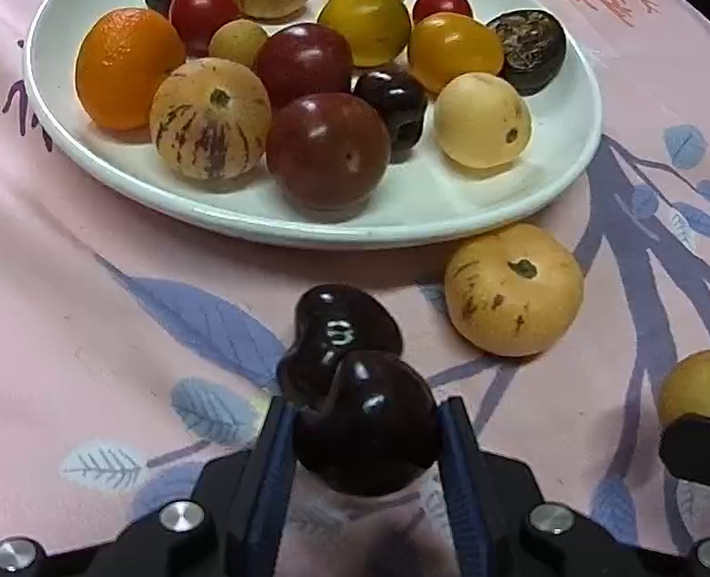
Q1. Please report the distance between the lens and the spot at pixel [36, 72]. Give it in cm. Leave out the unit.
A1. 17.4

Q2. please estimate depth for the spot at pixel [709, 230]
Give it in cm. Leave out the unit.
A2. 23.8

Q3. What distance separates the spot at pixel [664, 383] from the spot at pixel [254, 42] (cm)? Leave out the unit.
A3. 19.1

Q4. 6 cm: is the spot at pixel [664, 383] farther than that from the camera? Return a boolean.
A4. True

